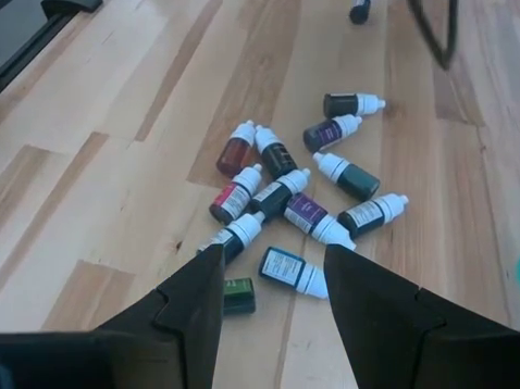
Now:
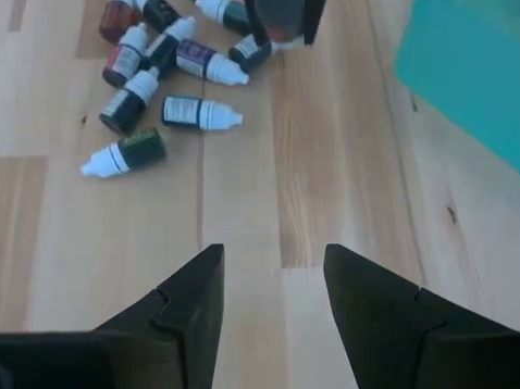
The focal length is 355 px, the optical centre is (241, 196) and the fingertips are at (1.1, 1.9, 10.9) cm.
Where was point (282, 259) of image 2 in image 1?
out of view
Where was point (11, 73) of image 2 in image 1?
[124, 180]
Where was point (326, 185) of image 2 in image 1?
out of view
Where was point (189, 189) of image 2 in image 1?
[271, 348]
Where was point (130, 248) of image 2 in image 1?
out of view
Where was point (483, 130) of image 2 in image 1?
out of view
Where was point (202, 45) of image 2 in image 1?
[314, 202]
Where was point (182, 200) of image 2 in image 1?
[262, 357]
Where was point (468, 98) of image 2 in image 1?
out of view
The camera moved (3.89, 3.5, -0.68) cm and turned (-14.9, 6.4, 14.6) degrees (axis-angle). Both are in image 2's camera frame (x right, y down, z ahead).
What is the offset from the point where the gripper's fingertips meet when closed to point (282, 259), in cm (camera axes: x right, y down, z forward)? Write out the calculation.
Match in image 1: out of view, so can't triangulate
Depth ≈ 19.7 cm
Right of the camera = (x - centre x) * depth / focal length = (282 - 241) * 19.7 / 355 = 2.3 cm
Down from the camera = (y - centre y) * depth / focal length = (259 - 196) * 19.7 / 355 = 3.5 cm
Offset = (right, down, depth) - fingertips = (2.3, 3.5, 19.7) - (1.1, 1.9, 10.9) = (1.2, 1.6, 8.8) cm
If I closed now, would that point be between the fingertips? no
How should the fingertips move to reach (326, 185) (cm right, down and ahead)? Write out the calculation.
Match in image 1: out of view, so can't triangulate
Depth ≈ 21.2 cm
Right of the camera = (x - centre x) * depth / focal length = (326 - 241) * 21.2 / 355 = 5.1 cm
Down from the camera = (y - centre y) * depth / focal length = (185 - 196) * 21.2 / 355 = -0.7 cm
Offset = (right, down, depth) - fingertips = (5.1, -0.7, 21.2) - (1.1, 1.9, 10.9) = (4.0, -2.6, 10.3) cm
If I closed now, would that point be between the fingertips? no
